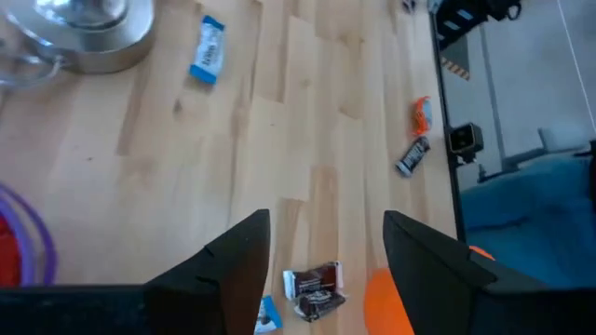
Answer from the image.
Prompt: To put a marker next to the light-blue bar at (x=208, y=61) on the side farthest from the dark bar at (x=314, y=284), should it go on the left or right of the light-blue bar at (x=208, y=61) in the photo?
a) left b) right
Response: a

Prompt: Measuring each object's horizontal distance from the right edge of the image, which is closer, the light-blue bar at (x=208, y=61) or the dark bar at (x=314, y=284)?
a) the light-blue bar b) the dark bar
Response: b

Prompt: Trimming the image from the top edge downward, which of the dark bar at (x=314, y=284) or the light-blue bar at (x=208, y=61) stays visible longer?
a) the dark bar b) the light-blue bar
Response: a

